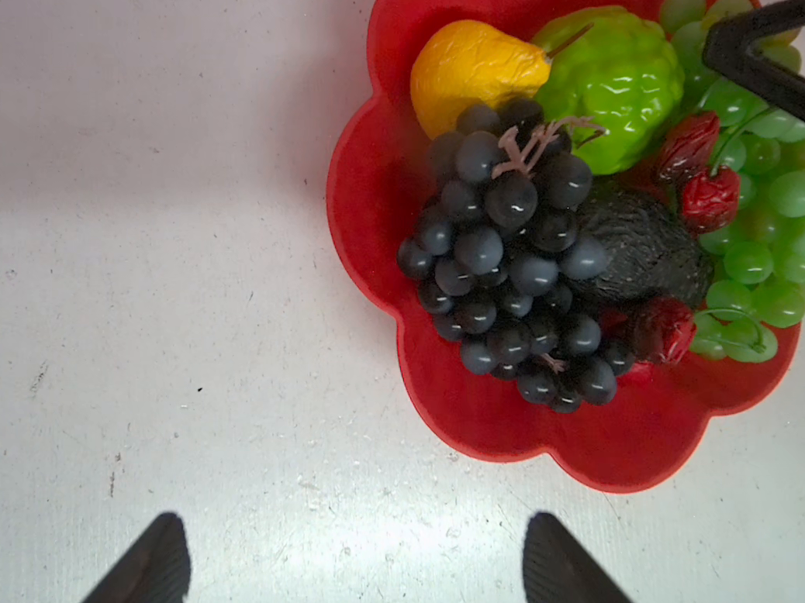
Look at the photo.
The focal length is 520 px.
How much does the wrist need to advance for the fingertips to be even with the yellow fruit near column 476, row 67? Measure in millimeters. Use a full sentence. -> For the fingertips to be even with the yellow fruit near column 476, row 67, the arm must advance 163 millimetres.
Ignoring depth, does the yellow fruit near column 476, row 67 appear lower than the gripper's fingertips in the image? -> No.
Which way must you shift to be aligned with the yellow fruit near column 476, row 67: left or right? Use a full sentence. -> To bring the tool in line with the yellow fruit near column 476, row 67, nudge it right.
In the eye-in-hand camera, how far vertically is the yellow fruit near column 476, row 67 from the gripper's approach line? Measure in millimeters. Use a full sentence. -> In the gripper's own frame, the yellow fruit near column 476, row 67's up/down displacement from the approach line is 54 millimetres up.
